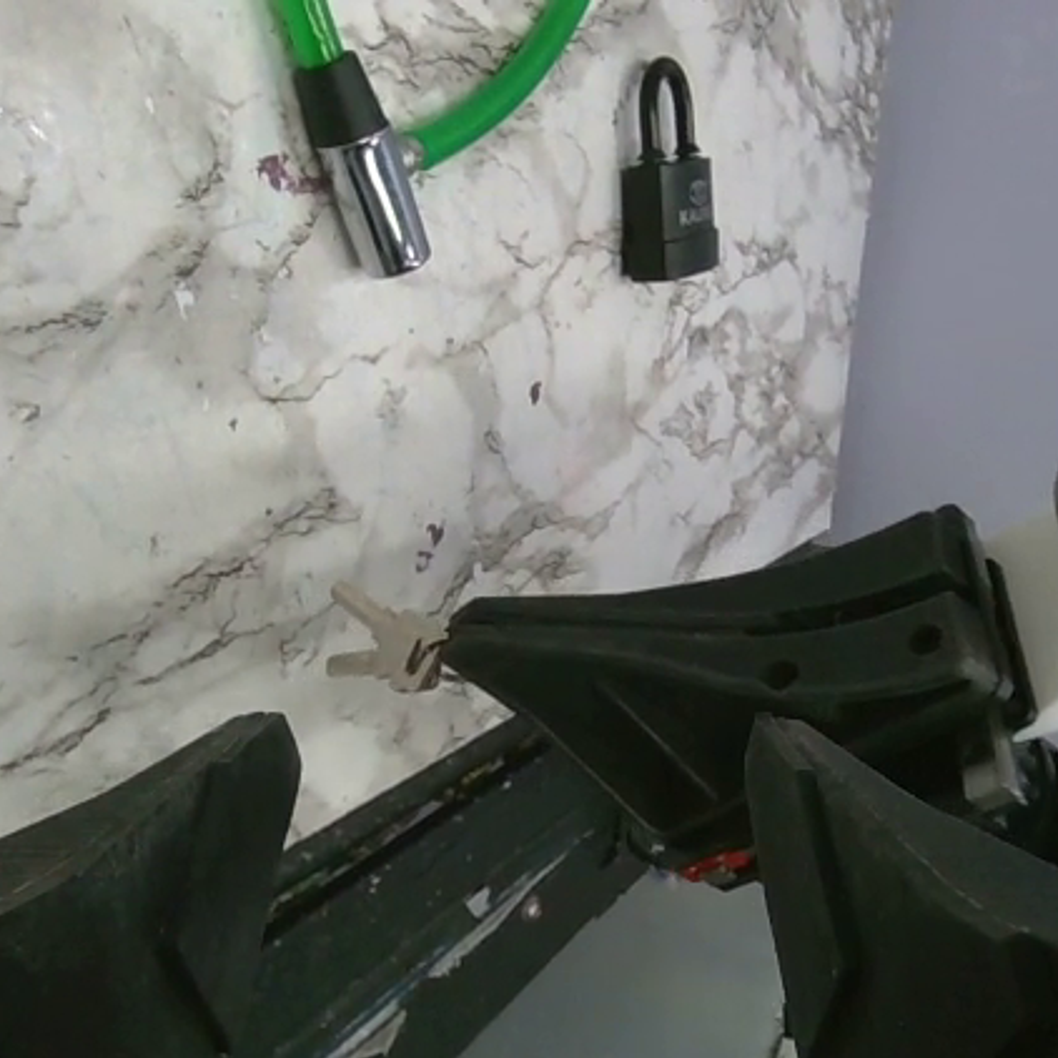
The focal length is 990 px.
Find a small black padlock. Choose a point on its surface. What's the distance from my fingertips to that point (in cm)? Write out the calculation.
Where the fingertips would meet: at (517, 738), depth ≈ 14.9 cm
Small black padlock: at (668, 201), depth ≈ 41.8 cm
Forward = object depth − fingertip depth = 41.8 − 14.9 = 26.9 cm
Right of the fingertips ≈ 5.2 cm
Down from the fingertips ≈ -19.5 cm
Distance = √(forward² + right² + down²) = √(26.9² + 5.2² + (-19.5)²) = 33.6 cm
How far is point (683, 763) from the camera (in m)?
0.248
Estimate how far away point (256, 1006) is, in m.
0.330
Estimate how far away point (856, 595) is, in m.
0.231
